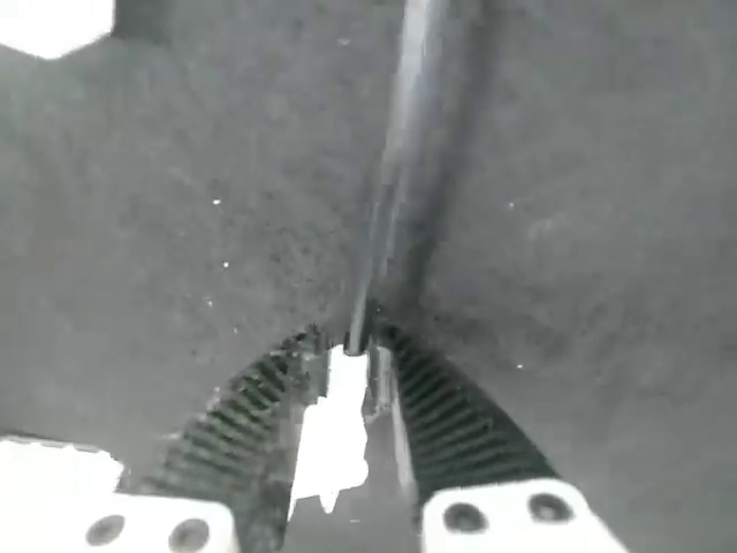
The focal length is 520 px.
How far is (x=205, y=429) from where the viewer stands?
0.095 m

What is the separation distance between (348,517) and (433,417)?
0.427 ft

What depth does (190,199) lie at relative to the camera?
13.1 cm

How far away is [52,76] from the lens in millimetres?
117

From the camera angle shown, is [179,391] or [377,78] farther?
[179,391]

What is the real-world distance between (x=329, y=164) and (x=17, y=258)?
0.327 feet

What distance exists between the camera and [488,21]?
0.323 feet

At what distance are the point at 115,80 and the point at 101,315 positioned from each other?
2.99 inches

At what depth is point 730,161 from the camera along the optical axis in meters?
0.107

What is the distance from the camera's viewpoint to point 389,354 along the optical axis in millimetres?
118

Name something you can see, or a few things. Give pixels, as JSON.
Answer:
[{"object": "dark grey cord", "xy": [397, 150]}]

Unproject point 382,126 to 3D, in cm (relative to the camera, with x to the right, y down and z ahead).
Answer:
(0.5, -3.1, 11.3)

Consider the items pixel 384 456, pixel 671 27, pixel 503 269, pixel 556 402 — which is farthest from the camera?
pixel 384 456

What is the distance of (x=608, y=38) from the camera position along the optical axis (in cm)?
9.7

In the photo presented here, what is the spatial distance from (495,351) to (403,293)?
0.032 meters

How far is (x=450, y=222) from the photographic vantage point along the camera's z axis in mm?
125

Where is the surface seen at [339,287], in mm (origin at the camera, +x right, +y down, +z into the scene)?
(-6, 5, 142)

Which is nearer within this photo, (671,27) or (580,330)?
(671,27)
